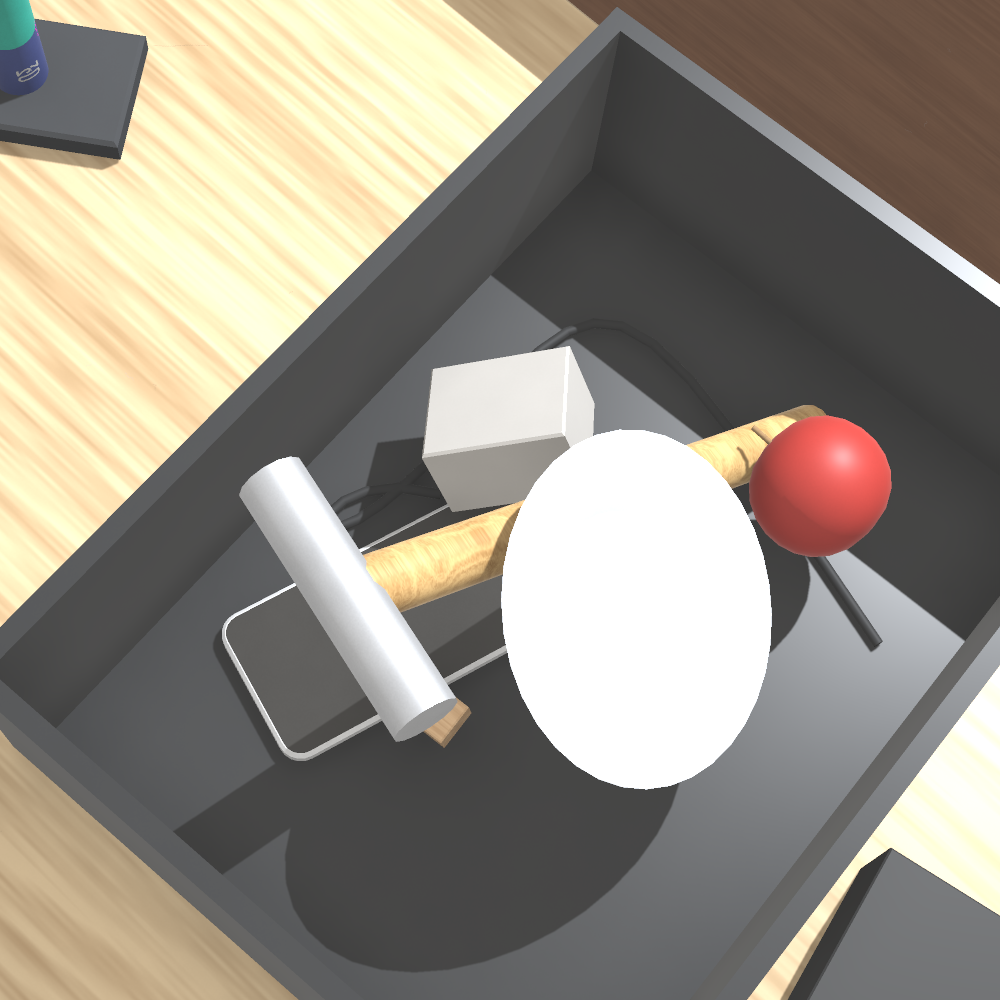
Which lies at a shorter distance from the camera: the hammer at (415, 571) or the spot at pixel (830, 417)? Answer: the hammer at (415, 571)
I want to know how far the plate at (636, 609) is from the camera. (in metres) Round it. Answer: about 0.75 metres
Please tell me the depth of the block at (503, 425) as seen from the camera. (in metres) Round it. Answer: about 0.79 metres
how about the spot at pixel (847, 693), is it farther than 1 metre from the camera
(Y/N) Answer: N
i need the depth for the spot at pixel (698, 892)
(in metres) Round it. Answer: about 0.80 metres
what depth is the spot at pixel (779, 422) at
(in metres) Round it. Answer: about 0.84 metres
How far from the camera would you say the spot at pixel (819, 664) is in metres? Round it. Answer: about 0.84 metres
